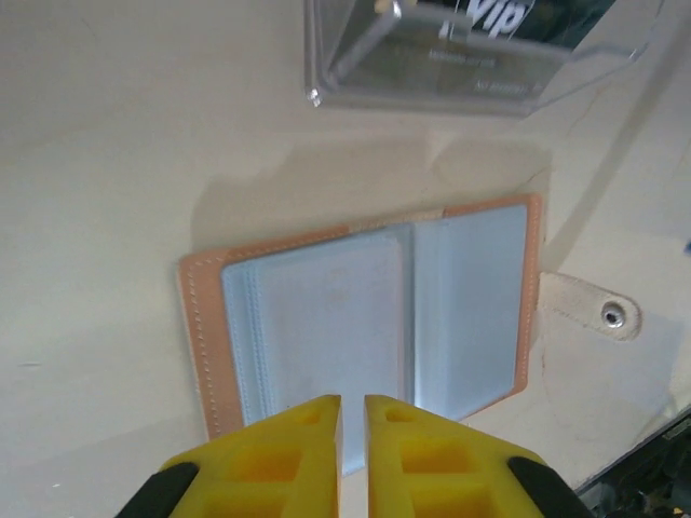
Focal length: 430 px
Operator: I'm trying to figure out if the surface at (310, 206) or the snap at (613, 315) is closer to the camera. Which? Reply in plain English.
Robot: Comparing how far the surface at (310, 206) and the snap at (613, 315) are from the camera, the nearer is the surface at (310, 206).
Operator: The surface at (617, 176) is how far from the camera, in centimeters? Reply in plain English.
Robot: Along the camera's viewing axis, the surface at (617, 176) is 23.0 centimeters out.
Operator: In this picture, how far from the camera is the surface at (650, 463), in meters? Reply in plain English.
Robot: The distance between the lens and the surface at (650, 463) is 0.341 meters.
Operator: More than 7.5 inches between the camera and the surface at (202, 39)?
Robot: No
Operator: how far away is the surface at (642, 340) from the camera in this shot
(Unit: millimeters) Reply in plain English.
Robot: The surface at (642, 340) sits 295 millimeters from the camera.
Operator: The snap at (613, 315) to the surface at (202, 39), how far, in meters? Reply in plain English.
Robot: The distance separating the snap at (613, 315) and the surface at (202, 39) is roughly 0.195 meters.
